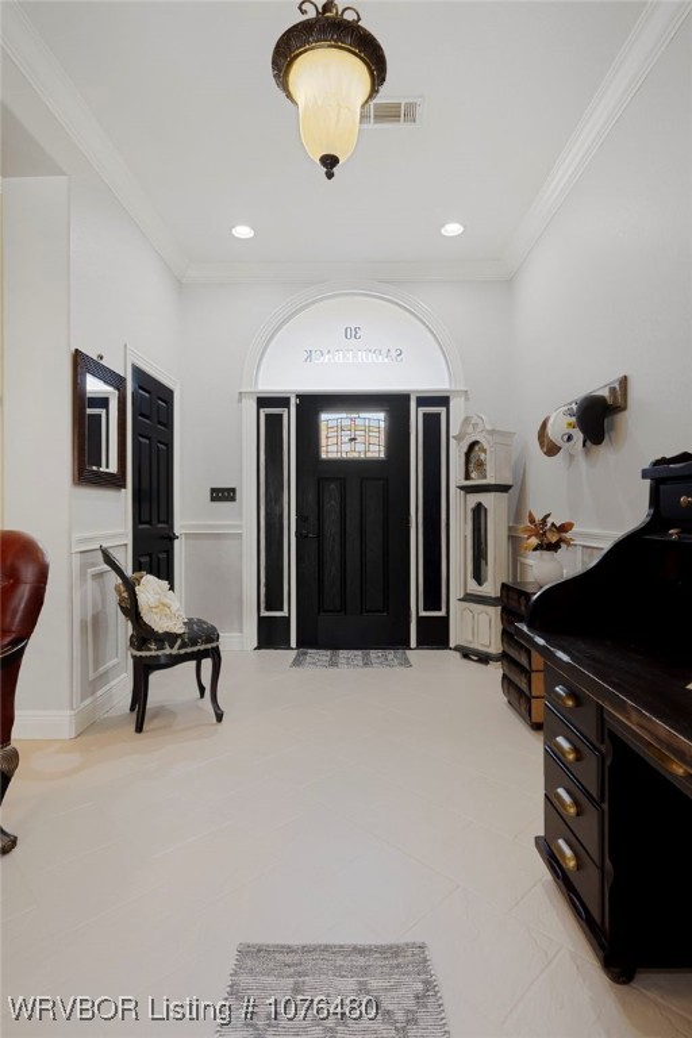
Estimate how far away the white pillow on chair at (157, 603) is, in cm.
282.6
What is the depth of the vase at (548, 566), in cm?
291.4
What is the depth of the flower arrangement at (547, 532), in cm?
289.1
